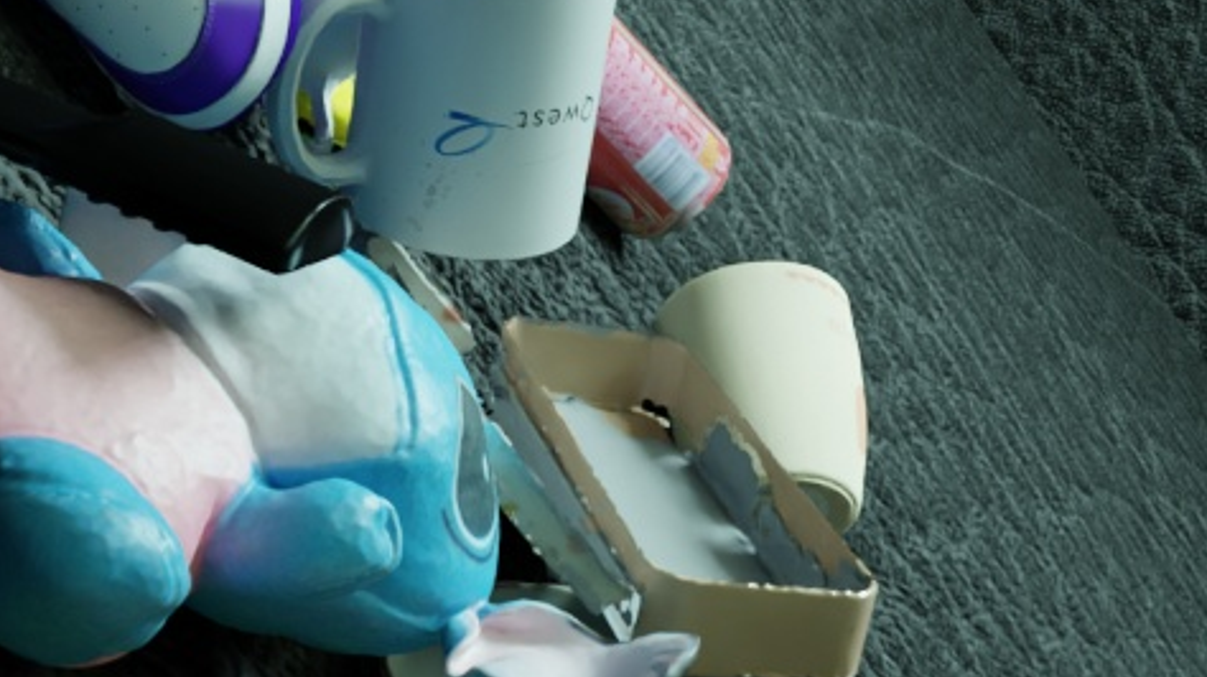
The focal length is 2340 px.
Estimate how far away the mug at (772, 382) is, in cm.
99.4
